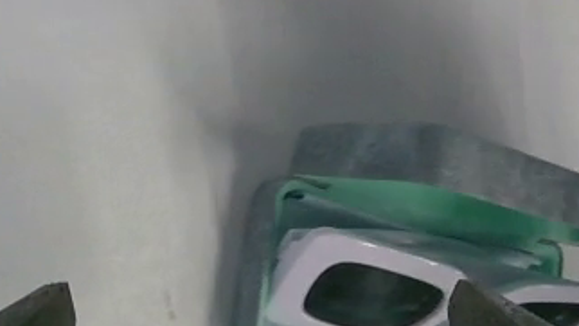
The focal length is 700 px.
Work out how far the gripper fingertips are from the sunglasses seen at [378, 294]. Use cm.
About 10.2 cm.
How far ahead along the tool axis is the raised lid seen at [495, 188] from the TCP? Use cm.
About 4.2 cm.
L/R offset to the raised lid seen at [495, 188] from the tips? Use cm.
Right 6.4 cm.
